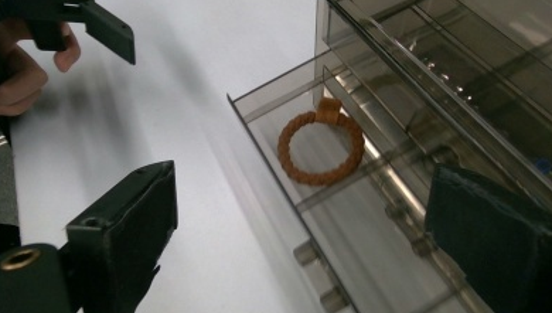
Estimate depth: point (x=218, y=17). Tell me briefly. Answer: Roughly 31.8 cm from the viewpoint.
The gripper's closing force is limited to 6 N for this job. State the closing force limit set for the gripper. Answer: The closing force limit is 6 N.
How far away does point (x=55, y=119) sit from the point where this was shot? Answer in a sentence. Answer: The depth is 27.6 cm.
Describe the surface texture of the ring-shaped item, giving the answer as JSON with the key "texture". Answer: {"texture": "braided"}
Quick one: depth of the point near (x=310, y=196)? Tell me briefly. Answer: Approximately 22.1 cm.
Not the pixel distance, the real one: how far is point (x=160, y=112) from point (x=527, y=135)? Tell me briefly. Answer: Close to 28.2 cm.
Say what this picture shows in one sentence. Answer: A dark gripper is over a white surface near an open transparent drawer holding a brown-orange ring-shaped item, with part of a hand visible at the left.
